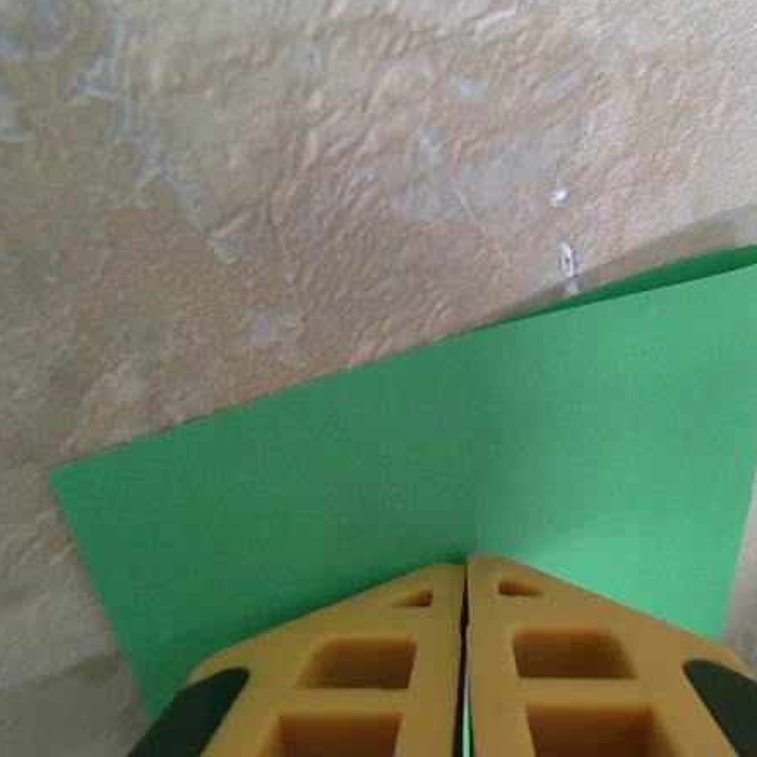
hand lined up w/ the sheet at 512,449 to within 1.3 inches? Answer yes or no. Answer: Yes
